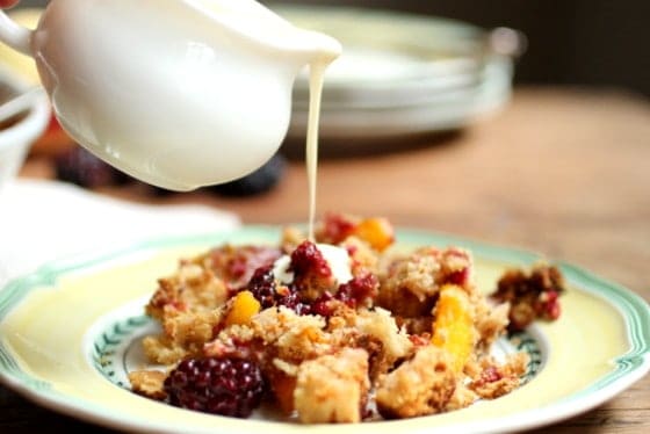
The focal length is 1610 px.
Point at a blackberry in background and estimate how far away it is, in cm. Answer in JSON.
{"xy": [254, 180], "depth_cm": 66.6}
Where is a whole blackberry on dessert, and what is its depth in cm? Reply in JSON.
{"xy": [216, 385], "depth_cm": 40.5}
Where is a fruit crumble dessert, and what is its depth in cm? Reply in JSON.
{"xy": [334, 326], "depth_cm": 43.2}
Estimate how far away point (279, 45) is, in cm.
42.9
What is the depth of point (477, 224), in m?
0.641
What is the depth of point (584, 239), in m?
0.622
